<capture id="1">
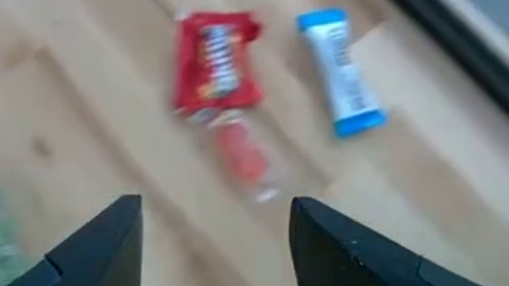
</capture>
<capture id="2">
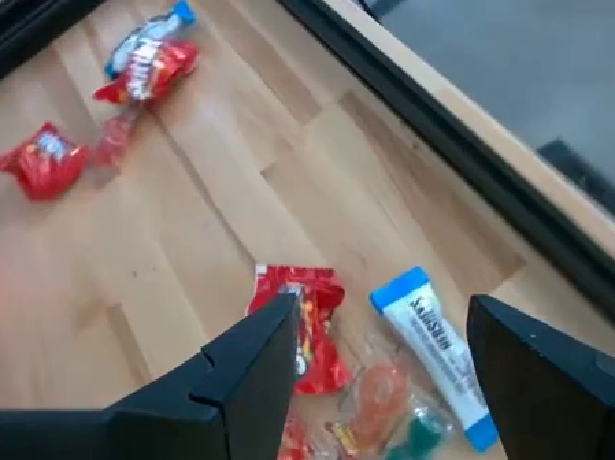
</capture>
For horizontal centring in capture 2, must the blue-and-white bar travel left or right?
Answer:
left
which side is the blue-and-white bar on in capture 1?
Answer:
right
